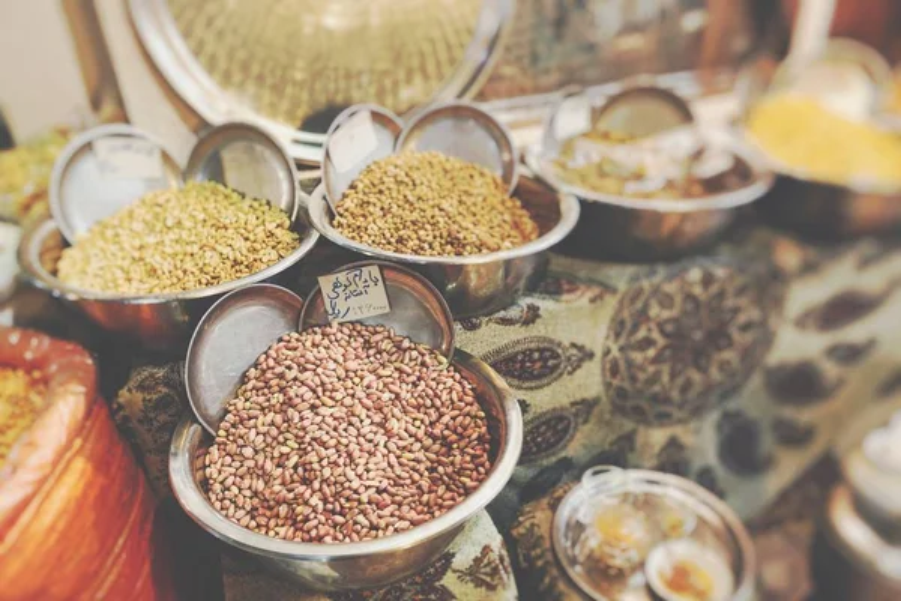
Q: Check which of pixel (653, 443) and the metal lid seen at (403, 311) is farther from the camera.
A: Pixel (653, 443)
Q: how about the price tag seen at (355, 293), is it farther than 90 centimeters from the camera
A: No
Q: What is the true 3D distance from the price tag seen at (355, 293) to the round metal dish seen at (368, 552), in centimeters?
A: ~24.7 centimeters
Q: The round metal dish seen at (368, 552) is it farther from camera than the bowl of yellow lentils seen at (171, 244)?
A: No
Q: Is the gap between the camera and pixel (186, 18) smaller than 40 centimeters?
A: No
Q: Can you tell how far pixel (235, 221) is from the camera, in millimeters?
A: ~751 millimeters
